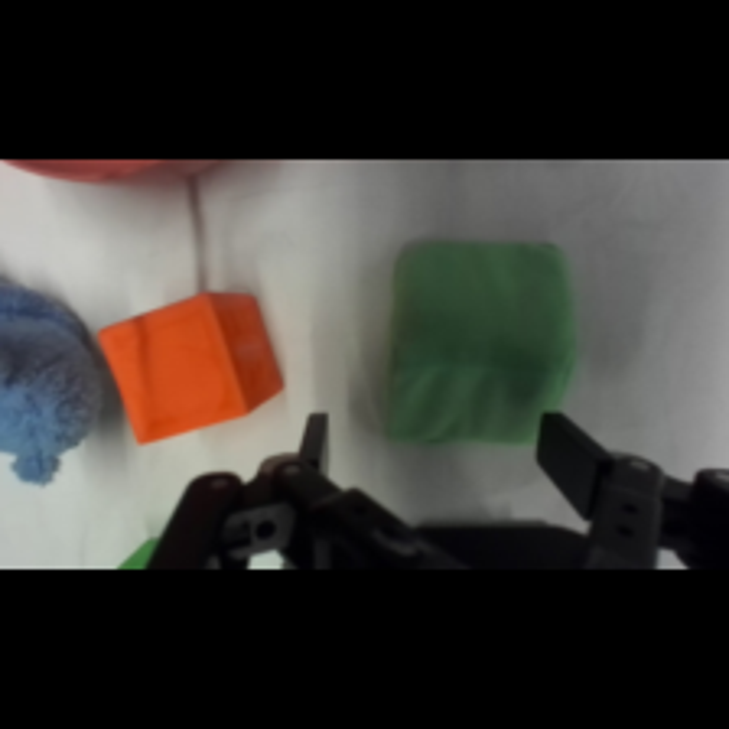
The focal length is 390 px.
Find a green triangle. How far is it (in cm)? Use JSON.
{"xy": [476, 343], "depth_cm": 15.6}
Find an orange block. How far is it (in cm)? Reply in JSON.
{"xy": [190, 362], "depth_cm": 17.1}
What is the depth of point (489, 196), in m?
0.19
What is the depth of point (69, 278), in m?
0.23
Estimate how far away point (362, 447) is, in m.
0.22
